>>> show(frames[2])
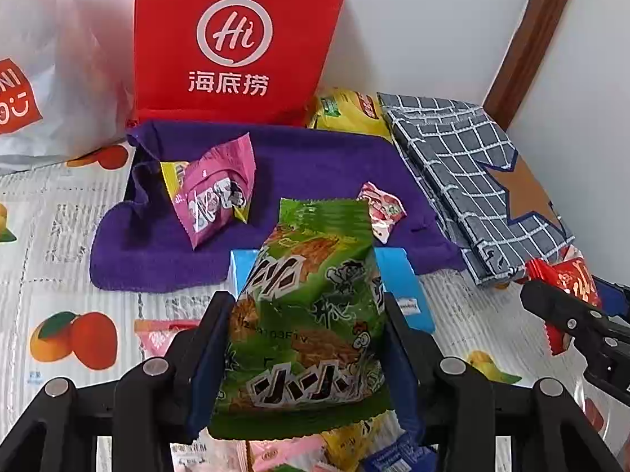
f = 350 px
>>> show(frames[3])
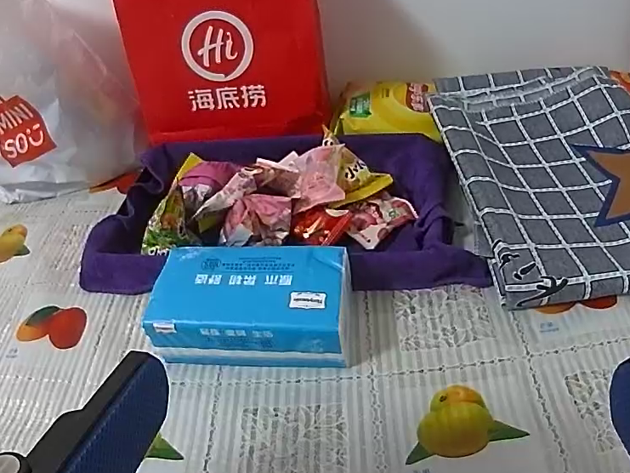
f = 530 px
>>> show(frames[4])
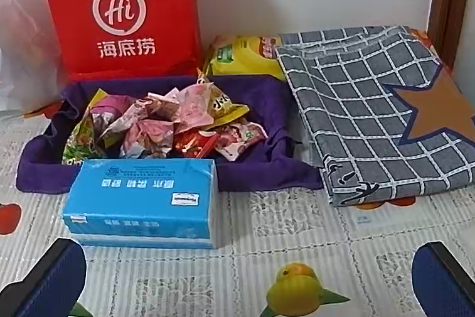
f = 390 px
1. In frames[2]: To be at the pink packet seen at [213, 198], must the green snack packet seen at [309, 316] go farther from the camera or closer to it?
farther
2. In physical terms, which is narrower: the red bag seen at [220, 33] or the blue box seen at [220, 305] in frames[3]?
the blue box
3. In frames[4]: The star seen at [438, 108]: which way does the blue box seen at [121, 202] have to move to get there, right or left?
right
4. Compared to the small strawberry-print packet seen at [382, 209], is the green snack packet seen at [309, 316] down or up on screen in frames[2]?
down
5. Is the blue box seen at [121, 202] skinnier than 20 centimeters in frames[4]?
yes
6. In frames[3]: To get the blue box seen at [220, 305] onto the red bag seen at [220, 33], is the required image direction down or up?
up
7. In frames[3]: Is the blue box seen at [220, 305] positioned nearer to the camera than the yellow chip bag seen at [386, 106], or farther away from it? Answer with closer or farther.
closer
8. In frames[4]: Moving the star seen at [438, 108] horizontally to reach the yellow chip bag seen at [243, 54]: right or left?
left
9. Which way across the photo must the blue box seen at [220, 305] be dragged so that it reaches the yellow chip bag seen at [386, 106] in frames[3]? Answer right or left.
right
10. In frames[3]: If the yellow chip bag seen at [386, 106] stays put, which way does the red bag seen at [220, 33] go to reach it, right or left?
right
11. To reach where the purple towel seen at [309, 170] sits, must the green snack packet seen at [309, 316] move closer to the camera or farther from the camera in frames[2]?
farther
